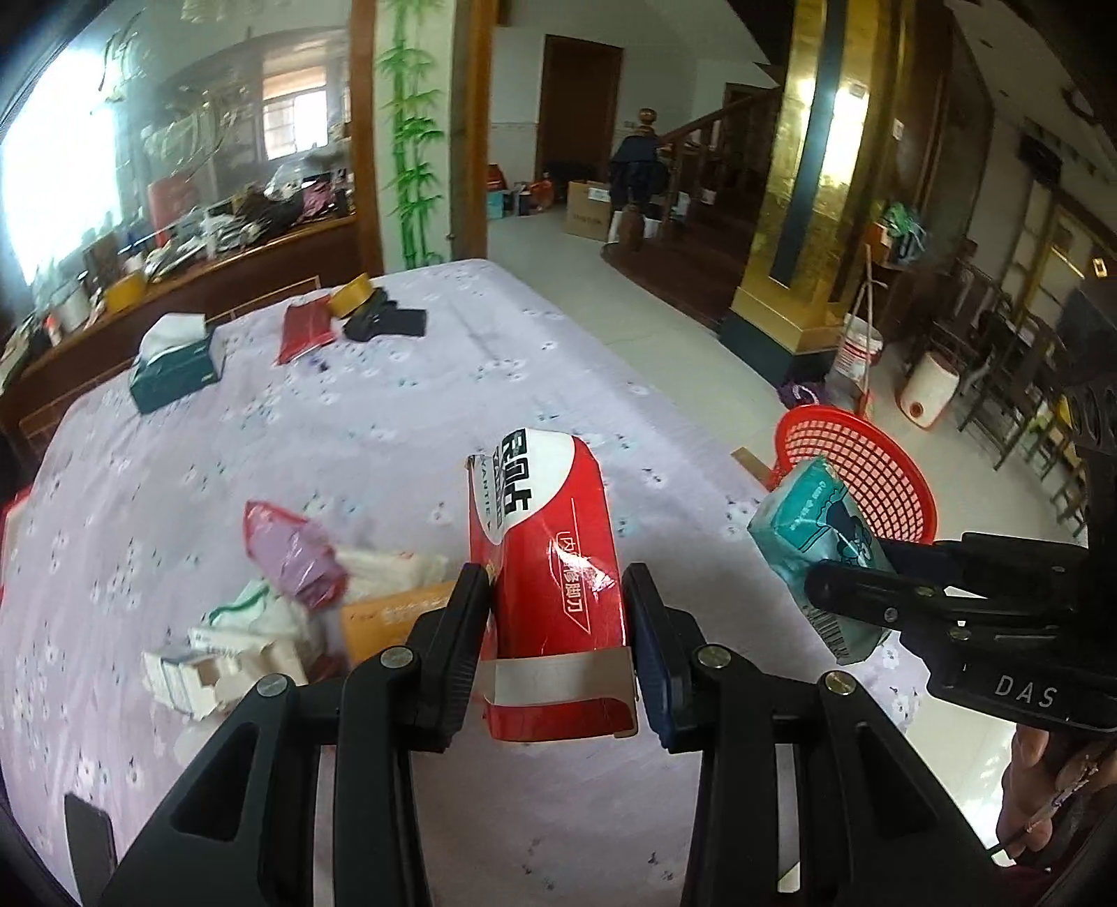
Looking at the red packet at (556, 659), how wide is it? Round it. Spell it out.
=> Three centimetres
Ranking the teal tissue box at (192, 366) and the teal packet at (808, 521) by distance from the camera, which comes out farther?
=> The teal tissue box
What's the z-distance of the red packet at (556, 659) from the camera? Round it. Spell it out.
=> Nine centimetres
